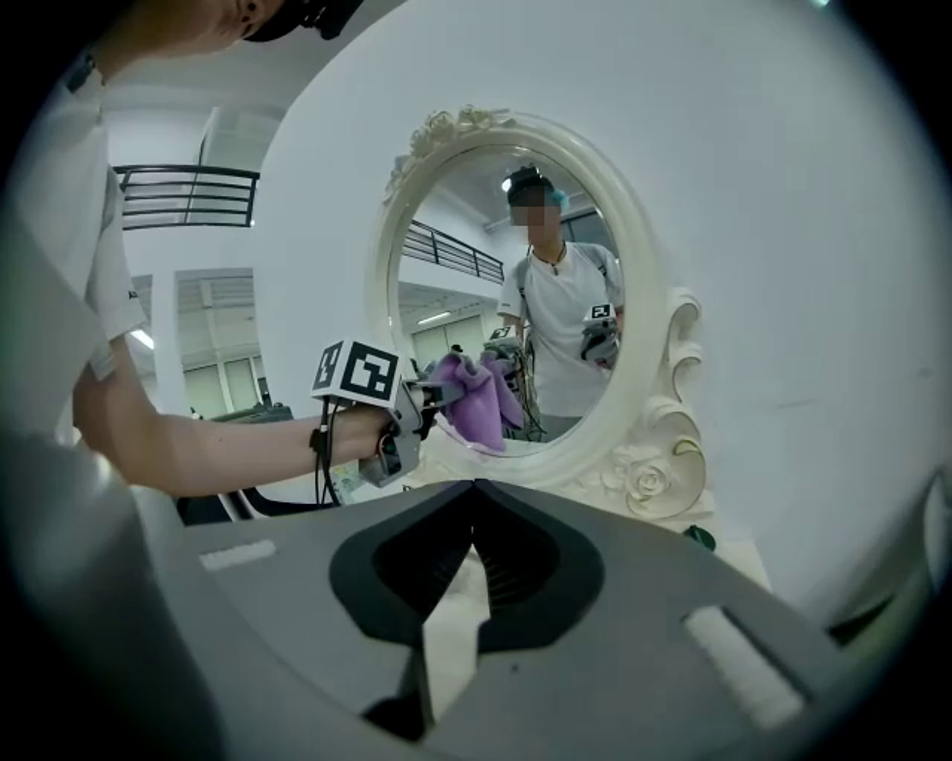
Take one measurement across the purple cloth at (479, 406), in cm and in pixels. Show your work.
Real span ≈ 16.8 cm
Opposite edges: (451, 354), (503, 449)
Span in the image = √((503 − 451)² + (449 − 354)²) = 108 px
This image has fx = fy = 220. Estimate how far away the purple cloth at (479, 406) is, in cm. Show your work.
Distance from the camera = focal length × real span / span in the image = 220 × 16.8 / 108 = 34.2 cm
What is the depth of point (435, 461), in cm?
46.7
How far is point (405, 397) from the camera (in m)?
0.235
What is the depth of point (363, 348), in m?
0.211
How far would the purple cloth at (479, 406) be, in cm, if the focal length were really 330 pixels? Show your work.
Distance from the camera = focal length × real span / span in the image = 330 × 16.8 / 108 = 51.3 cm
